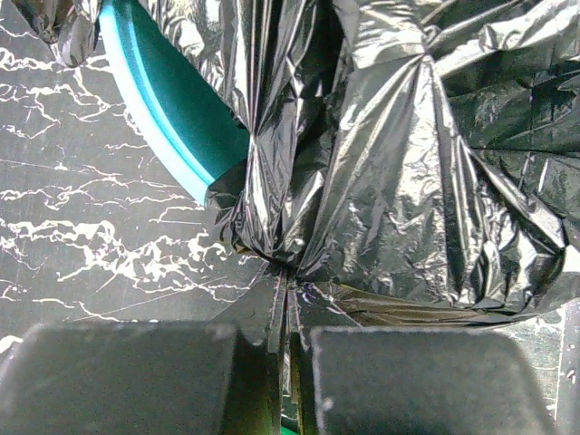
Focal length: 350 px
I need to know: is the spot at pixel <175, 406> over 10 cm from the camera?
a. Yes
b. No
b
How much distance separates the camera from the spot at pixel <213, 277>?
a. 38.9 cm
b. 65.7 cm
a
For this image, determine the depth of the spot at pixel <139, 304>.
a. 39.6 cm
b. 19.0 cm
a
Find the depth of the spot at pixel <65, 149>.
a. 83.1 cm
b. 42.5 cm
b
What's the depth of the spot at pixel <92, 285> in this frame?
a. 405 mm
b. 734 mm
a
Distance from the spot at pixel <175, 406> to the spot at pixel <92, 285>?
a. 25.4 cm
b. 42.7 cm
b
